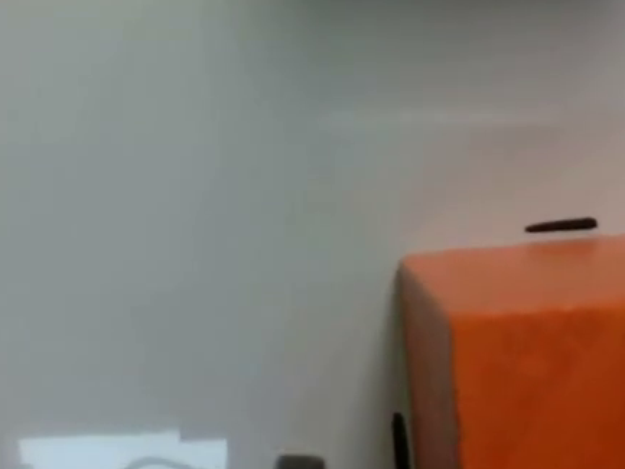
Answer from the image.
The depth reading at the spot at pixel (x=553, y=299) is 8.5 centimeters.
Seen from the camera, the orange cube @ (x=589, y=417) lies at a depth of 8.1 centimeters.
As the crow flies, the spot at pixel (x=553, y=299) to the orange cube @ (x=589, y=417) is 1.2 centimeters.
